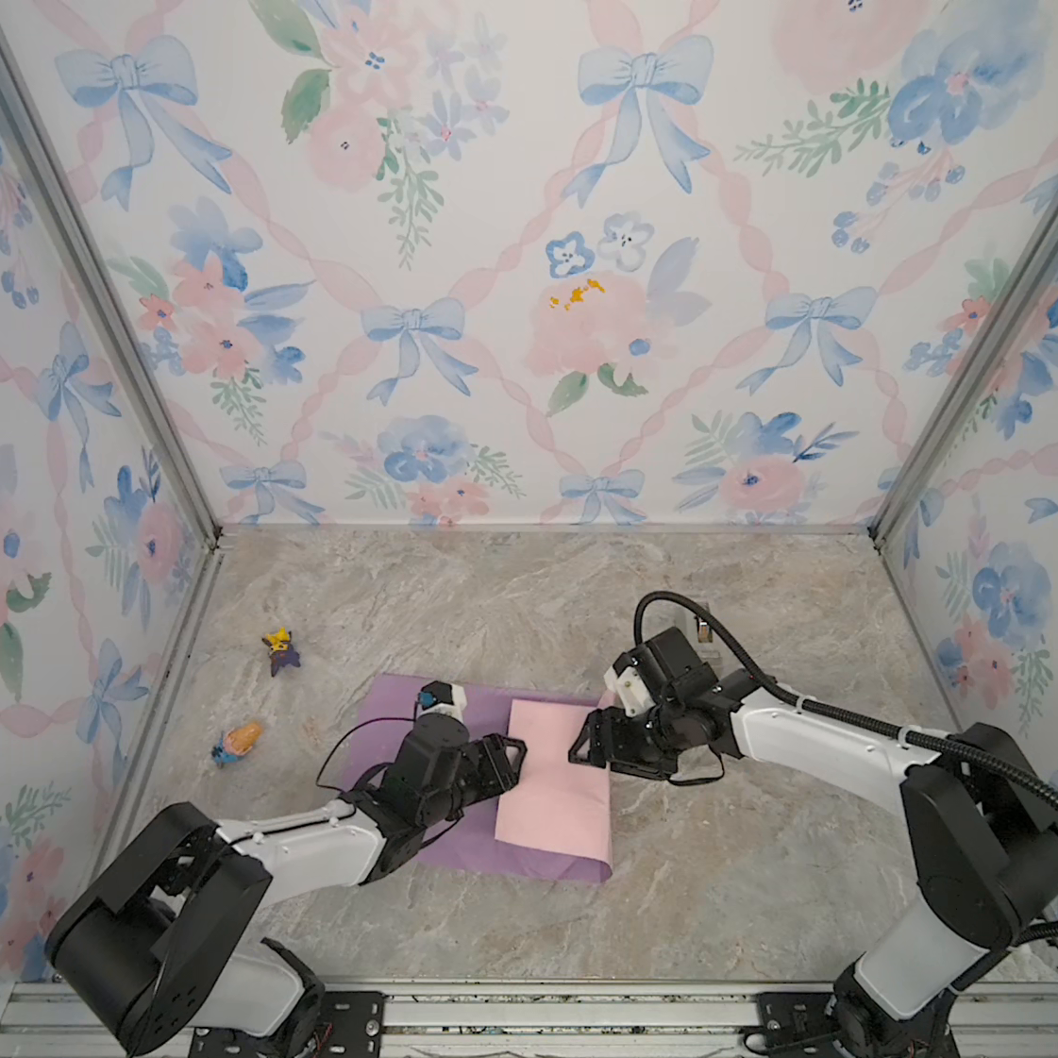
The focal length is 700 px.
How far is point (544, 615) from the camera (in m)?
1.130
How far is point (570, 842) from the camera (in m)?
0.803
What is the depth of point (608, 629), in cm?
111.4
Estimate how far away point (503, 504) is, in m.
1.248
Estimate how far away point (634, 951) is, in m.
0.814
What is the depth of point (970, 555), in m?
1.065
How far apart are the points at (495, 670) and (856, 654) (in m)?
0.555
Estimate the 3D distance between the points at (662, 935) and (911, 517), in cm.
85.1
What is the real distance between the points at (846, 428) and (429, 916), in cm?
96.2
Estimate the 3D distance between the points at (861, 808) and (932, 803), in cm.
51.4
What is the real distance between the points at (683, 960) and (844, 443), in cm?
83.4
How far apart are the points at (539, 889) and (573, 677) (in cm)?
31.9
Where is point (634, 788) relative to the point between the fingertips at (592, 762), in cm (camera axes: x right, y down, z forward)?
6.1, 4.4, 3.7
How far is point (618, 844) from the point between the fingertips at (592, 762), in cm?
10.7
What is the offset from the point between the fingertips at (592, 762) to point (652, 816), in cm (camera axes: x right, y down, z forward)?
8.0, 7.3, 1.0
